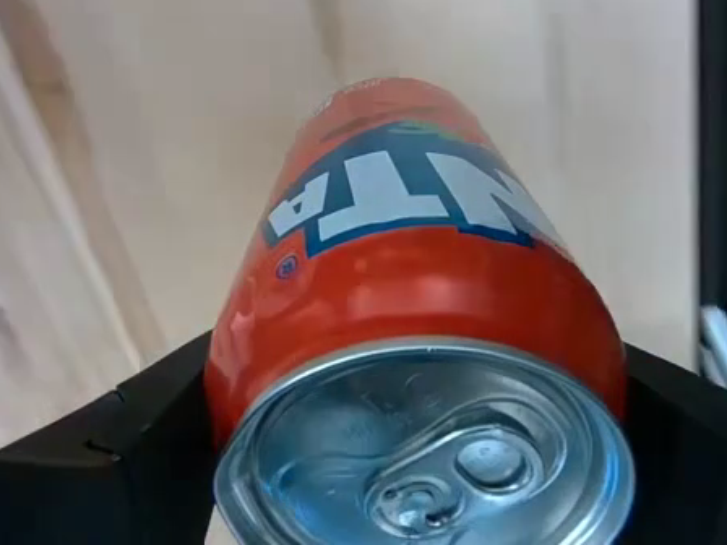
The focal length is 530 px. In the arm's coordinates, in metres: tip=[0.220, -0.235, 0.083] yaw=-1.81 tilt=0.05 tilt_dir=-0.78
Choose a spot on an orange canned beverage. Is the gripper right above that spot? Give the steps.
Orange canned beverage: at (421, 270)
Where the gripper would land: (399, 349)
Error right in the image ~ -0.002 m
Error up in the image ~ 0.029 m
Image right, in the arm's axes = (cos(yaw), sin(yaw)) = (cos(-1.81), sin(-1.81)) = (-0.237, -0.972)
Image up, in the arm's axes = (-sin(yaw), cos(yaw)) = (0.972, -0.237)
Move = error right * image right + error up * image up = -0.002 * (-0.237, -0.972) + 0.029 * (0.972, -0.237) = (0.029, -0.005) m
Goal = tip + move = (0.220, -0.235) + (0.029, -0.005) = (0.249, -0.240) m
Length of the move = sqrt(0.029**2 + (-0.005)**2) = 0.029 m
Lined up (within 0.02 m)? 0.029 >= 0.02, so no
